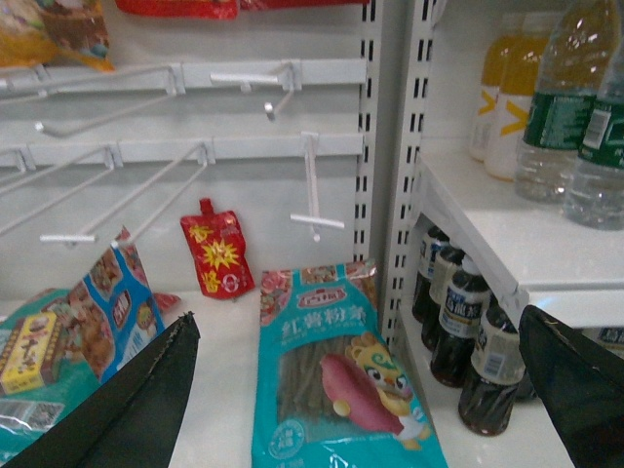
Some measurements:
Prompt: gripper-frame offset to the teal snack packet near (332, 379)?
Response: Right: 7 millimetres, down: 297 millimetres, forward: 242 millimetres.

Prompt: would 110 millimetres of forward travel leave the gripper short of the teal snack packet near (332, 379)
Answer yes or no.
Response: Yes.

